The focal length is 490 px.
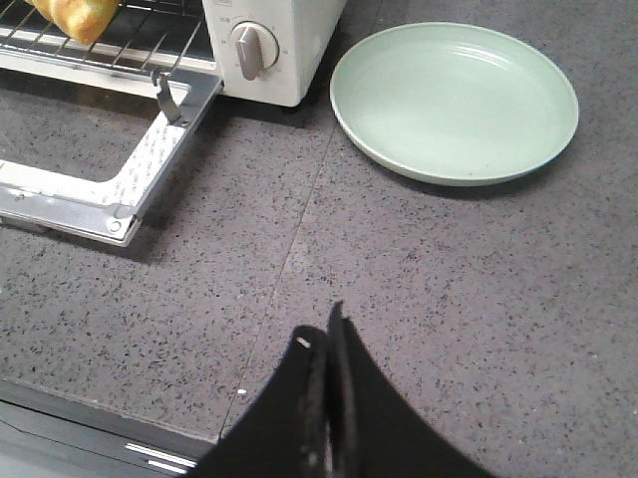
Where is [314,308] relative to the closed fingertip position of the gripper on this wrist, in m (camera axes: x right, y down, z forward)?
(-0.004, 0.020, 0.198)

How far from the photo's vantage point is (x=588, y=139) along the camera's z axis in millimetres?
404

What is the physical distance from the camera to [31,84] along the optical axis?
451mm

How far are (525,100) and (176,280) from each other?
1.050 feet

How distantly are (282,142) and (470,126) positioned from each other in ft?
0.509

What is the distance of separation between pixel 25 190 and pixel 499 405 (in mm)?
328

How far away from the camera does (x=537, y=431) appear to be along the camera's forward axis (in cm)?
27.0

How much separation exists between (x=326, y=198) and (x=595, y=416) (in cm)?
21.6

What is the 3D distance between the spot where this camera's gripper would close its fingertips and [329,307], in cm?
20.0

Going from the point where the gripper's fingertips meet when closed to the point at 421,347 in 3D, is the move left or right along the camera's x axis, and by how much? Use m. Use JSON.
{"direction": "right", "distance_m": 0.061}

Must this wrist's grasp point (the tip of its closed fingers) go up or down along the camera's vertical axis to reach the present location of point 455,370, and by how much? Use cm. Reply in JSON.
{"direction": "down", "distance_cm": 5.2}

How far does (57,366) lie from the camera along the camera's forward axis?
0.964 feet

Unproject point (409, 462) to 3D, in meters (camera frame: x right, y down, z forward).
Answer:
(0.012, 0.030, 0.063)

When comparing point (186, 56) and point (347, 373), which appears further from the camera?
point (186, 56)

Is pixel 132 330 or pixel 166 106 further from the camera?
pixel 166 106

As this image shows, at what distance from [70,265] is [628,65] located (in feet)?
1.671

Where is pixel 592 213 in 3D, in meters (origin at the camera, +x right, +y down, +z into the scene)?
(0.201, -0.010, 0.359)

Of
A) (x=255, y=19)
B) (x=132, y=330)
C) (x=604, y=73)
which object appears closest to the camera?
(x=132, y=330)

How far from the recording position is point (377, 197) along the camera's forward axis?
0.370m

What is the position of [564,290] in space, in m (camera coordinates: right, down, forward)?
(0.162, 0.041, 0.322)

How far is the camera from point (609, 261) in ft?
1.097

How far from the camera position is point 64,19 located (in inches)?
13.88

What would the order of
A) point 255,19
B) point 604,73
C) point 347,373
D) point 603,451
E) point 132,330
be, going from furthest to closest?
point 604,73 → point 255,19 → point 132,330 → point 603,451 → point 347,373

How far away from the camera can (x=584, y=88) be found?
1.456 feet

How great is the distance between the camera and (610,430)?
26.9 centimetres

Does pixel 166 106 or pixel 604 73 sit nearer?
pixel 166 106

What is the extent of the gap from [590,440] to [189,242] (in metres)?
0.271
